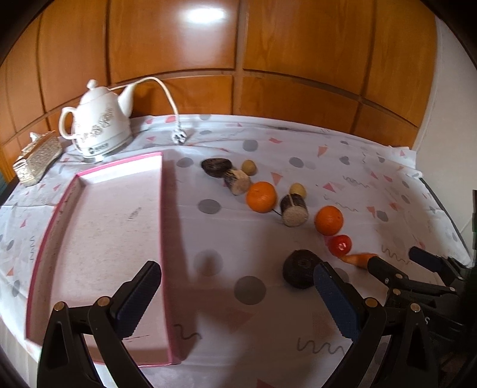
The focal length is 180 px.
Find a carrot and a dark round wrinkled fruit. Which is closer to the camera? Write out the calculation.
Carrot: at (360, 260), depth: about 18.1 cm
Dark round wrinkled fruit: at (214, 167), depth: about 26.9 cm
Compare the depths: 18.1 < 26.9
Closer to the camera: carrot
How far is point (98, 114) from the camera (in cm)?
27.1
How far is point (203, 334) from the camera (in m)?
0.128
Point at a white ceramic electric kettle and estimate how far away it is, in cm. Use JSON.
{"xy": [100, 128], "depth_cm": 28.9}
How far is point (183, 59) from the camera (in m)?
0.339
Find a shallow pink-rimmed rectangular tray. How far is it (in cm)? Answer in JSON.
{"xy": [103, 231], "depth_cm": 19.4}
